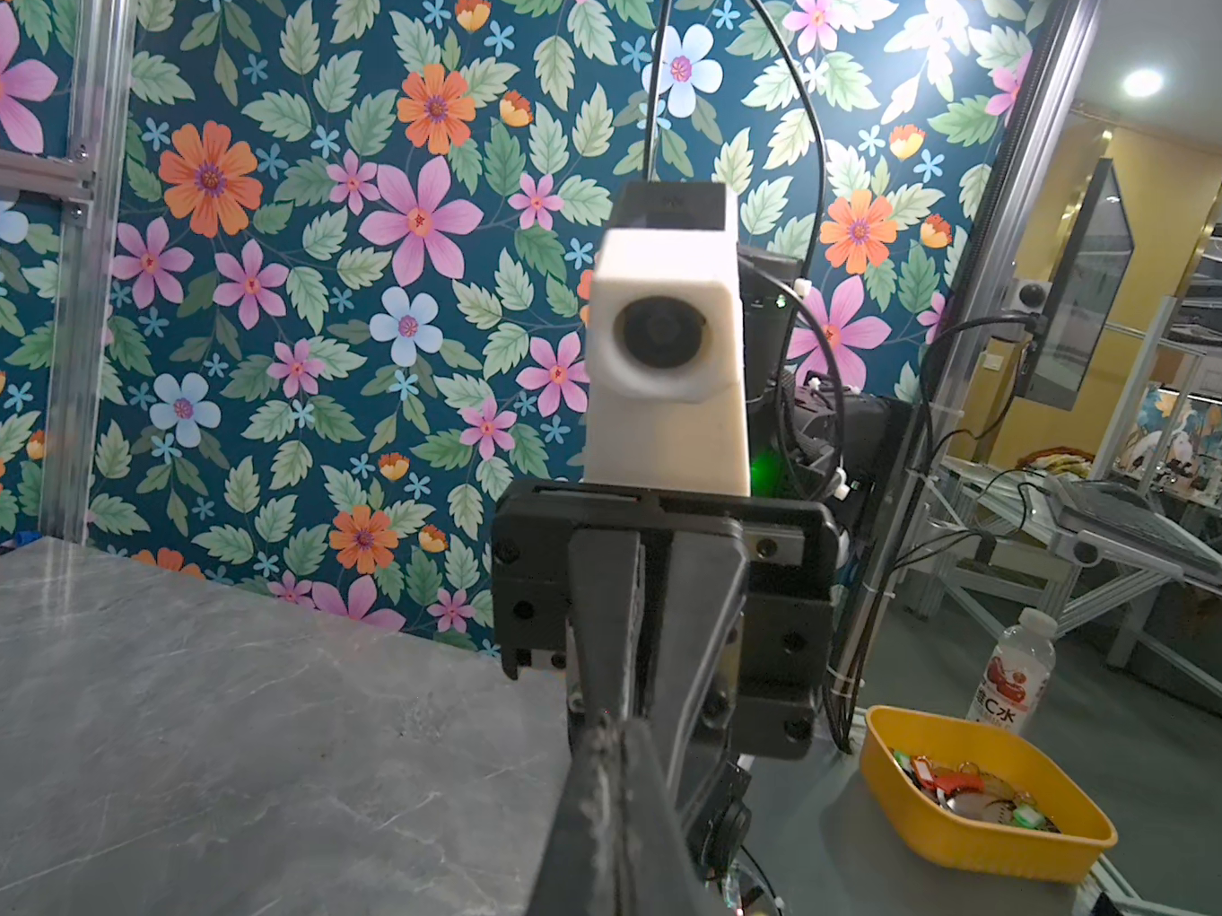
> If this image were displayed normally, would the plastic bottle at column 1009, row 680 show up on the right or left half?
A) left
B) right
B) right
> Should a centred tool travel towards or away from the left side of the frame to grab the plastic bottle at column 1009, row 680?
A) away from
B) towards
A) away from
